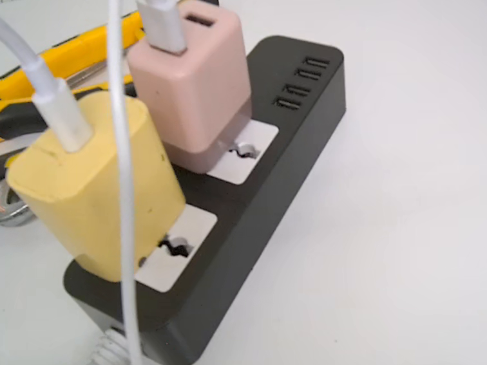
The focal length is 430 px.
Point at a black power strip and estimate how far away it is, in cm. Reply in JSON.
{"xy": [295, 69], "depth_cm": 20.6}
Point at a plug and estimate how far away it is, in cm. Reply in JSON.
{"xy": [192, 87], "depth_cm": 14.0}
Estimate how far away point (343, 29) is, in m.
0.28
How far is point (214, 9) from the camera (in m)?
0.15
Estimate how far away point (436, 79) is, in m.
0.24
